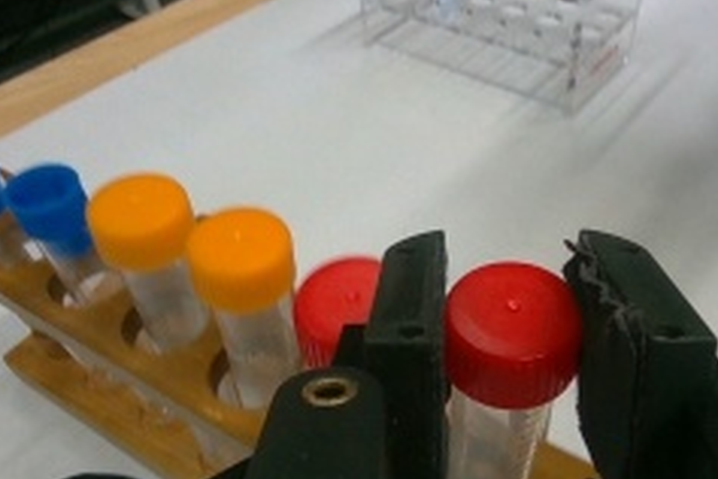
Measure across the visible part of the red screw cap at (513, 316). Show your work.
Physical span ≈ 1.9 cm
Edges: (513, 265), (513, 407)
Span in pixels = 407 − 265 = 142 px
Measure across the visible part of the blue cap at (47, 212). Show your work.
Physical span ≈ 1.9 cm
Edges: (44, 165), (50, 246)
Span in pixels = √((50 − 44)² + (246 − 165)²) = 81 px
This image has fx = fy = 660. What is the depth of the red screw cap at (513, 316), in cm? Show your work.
Distance = focal length × physical span / span in pixels = 660 × 1.9 / 142 = 8.8 cm
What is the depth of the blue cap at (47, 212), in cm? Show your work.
Distance = focal length × physical span / span in pixels = 660 × 1.9 / 81 = 15.5 cm
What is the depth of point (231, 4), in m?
0.527
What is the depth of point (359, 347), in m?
0.085
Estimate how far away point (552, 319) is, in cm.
8.6
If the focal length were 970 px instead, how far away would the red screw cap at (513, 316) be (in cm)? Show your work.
Distance = focal length × physical span / span in pixels = 970 × 1.9 / 142 = 13.0 cm
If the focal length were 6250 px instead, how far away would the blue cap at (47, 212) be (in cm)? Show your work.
Distance = focal length × physical span / span in pixels = 6250 × 1.9 / 81 = 146.6 cm
